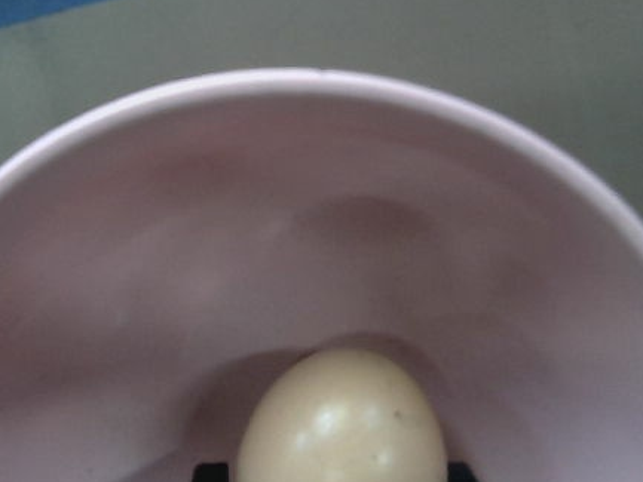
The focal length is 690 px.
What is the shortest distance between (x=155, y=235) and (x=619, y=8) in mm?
105

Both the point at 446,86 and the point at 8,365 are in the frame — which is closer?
the point at 8,365

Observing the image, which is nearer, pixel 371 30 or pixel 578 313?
pixel 578 313

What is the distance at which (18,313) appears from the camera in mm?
122

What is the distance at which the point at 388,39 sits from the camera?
144mm

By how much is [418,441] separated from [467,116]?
0.206 ft

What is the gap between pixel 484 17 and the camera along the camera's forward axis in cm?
14.3

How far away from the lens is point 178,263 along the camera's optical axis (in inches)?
5.75

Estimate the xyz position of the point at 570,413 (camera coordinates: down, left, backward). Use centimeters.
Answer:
(3.2, -4.6, -13.0)

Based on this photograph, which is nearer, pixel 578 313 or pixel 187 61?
pixel 578 313

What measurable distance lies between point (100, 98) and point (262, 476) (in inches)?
3.36

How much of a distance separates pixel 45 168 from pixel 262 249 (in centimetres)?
5.9

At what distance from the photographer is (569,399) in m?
0.130

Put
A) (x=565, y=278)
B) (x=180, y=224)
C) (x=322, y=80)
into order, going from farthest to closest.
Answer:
(x=180, y=224)
(x=565, y=278)
(x=322, y=80)

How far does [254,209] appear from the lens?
0.468 feet

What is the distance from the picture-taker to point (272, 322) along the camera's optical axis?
15.1 centimetres

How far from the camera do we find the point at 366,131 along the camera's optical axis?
0.356ft

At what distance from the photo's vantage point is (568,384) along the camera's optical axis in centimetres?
12.9

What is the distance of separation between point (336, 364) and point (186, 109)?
0.061m

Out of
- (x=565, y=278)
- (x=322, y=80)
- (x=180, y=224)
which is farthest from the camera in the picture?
(x=180, y=224)

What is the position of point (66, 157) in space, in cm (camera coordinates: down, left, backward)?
(-1.2, 3.6, -9.5)

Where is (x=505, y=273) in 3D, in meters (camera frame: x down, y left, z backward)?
(0.006, -0.035, -0.135)
